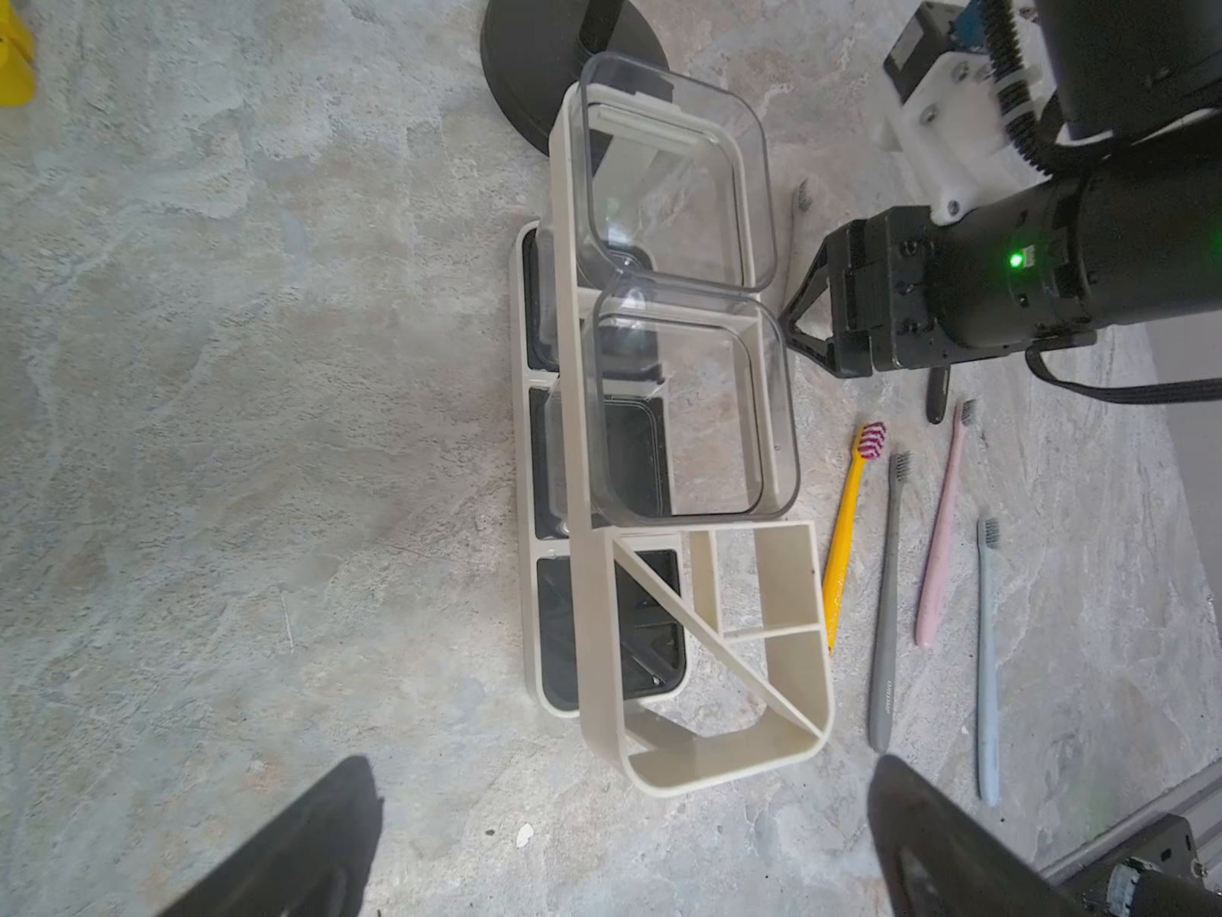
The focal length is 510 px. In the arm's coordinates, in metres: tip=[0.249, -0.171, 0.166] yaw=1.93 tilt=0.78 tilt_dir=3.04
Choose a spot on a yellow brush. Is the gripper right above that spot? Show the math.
Yellow brush: pixel (872, 434)
Where the gripper would land: (490, 669)
Error right in the picture ≈ 0.241 m
Error up in the picture ≈ 0.130 m
Picture right, in the arm's axes = (cos(yaw), sin(yaw)) = (cos(1.93), sin(1.93)) = (-0.352, 0.936)
Picture up, in the arm's axes = (-sin(yaw), cos(yaw)) = (-0.936, -0.352)
Move = error right × picture right + error up × picture up = 0.241 × (-0.352, 0.936) + 0.130 × (-0.936, -0.352) = (-0.207, 0.180) m
New position = tip + move = (0.249, -0.171) + (-0.207, 0.180) = (0.042, 0.009) m
Distance to move = √((-0.207)² + 0.180²) = 0.274 m
Lined up (within 0.02 m)? 0.274 ≥ 0.02, so no
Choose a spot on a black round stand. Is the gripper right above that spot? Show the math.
Black round stand: pixel (541, 40)
Where the gripper would land: (490, 669)
Error right in the picture ≈ 0.006 m
Error up in the picture ≈ 0.304 m
Picture right, in the arm's axes = (cos(yaw), sin(yaw)) = (cos(1.93), sin(1.93)) = (-0.352, 0.936)
Picture up, in the arm's axes = (-sin(yaw), cos(yaw)) = (-0.936, -0.352)
Move = error right × picture right + error up × picture up = 0.006 × (-0.352, 0.936) + 0.304 × (-0.936, -0.352) = (-0.287, -0.101) m
New position = tip + move = (0.249, -0.171) + (-0.287, -0.101) = (-0.038, -0.272) m
Distance to move = √((-0.287)² + (-0.101)²) = 0.304 m
Lined up (within 0.02 m)? 0.304 ≥ 0.02, so no
